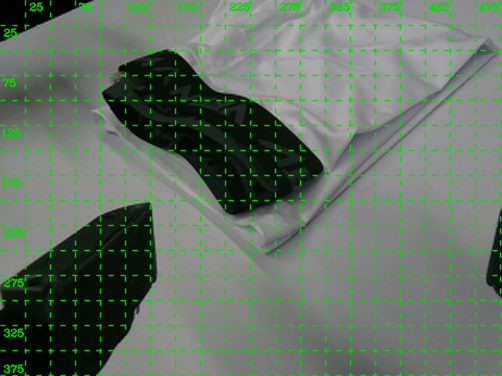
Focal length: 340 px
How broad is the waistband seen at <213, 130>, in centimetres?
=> 4.9 cm
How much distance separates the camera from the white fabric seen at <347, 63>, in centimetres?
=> Looks like 25.3 cm.
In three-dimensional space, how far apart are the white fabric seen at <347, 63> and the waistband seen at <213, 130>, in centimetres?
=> The distance is about 12.8 cm.
